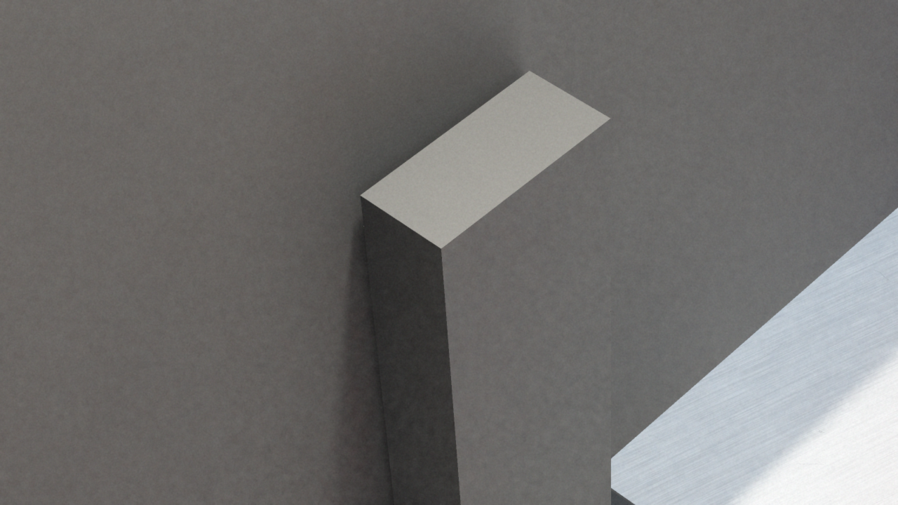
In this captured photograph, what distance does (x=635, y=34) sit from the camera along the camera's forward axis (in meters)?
0.562

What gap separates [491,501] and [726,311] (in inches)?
5.47

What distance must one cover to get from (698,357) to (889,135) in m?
0.094

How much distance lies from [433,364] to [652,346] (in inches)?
5.57

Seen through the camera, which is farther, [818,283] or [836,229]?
[818,283]

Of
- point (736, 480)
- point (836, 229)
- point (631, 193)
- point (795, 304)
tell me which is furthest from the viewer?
point (795, 304)

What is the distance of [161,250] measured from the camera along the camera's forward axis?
1.529 ft

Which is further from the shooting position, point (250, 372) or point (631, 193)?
point (631, 193)

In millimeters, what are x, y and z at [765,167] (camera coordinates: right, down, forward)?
(90, -24, 651)

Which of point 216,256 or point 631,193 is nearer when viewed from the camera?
point 216,256

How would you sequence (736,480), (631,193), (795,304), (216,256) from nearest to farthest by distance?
1. (216,256)
2. (631,193)
3. (736,480)
4. (795,304)

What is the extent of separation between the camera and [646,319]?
642mm

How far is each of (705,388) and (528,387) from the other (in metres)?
0.287

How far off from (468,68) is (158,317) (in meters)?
0.094

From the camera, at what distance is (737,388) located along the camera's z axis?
829 mm

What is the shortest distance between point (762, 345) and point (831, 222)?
147 mm

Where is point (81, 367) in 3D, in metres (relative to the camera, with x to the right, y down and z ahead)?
(-0.075, 0.023, 0.465)

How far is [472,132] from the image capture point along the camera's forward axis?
0.518m

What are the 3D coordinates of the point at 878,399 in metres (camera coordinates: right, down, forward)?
(0.154, 0.053, 0.822)

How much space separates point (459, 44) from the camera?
0.509m

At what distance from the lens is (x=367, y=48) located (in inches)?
19.08

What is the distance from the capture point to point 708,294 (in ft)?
2.179

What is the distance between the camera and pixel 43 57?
41.4cm
